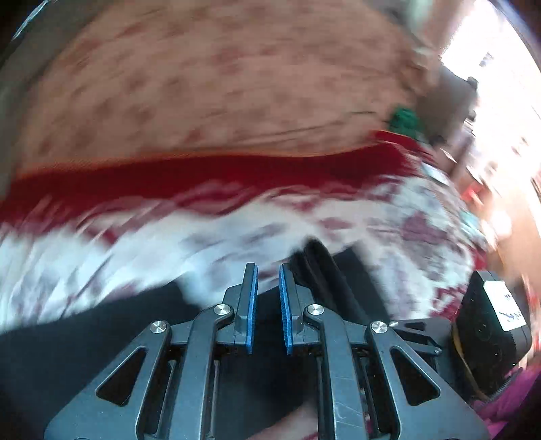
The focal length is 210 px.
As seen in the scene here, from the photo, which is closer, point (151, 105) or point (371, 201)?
point (151, 105)

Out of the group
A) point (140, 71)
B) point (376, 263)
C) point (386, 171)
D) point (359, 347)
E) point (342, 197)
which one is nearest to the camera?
point (359, 347)

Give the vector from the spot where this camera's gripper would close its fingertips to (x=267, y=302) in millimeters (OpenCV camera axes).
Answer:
(0, 35, 38)

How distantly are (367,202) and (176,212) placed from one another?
1.318 ft

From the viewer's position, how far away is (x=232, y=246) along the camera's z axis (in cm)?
23.9

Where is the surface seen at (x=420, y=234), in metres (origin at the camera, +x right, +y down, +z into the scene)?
(0.361, 0.030, 0.397)

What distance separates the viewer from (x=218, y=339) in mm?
69

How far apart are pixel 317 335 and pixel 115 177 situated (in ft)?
1.015

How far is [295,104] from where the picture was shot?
36.7cm

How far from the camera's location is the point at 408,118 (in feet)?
1.790

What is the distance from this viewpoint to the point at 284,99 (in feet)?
1.153

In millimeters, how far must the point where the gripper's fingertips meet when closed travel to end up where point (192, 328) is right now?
68

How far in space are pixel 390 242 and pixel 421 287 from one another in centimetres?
12.9

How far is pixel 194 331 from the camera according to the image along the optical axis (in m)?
0.068

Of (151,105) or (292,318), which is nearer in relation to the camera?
(292,318)

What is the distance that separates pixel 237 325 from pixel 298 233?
0.215 metres

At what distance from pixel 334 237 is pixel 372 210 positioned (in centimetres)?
19.1

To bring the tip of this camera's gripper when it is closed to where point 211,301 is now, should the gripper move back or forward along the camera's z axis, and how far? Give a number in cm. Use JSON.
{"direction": "forward", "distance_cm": 5.8}

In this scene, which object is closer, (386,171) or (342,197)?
(342,197)

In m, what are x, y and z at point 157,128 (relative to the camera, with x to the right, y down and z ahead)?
(-0.168, -0.140, 0.261)

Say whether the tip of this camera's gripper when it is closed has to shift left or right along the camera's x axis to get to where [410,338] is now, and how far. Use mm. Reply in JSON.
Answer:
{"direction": "right", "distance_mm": 133}

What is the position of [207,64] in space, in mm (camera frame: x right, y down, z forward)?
(-98, -253, 256)

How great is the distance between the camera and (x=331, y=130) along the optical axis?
437 millimetres

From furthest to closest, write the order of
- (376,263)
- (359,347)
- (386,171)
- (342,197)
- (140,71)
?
(386,171) > (342,197) > (376,263) > (140,71) > (359,347)

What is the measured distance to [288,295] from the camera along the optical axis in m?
0.097

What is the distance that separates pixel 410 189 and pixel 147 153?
0.569 meters

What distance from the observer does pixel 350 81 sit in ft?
1.409
